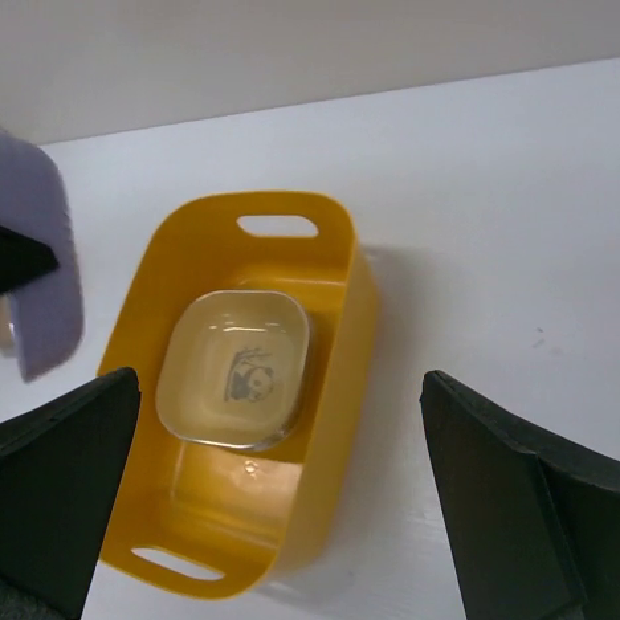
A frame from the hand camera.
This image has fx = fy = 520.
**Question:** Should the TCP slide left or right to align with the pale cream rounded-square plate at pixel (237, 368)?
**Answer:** left

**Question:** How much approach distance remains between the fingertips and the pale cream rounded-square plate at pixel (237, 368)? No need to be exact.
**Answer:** around 8 inches

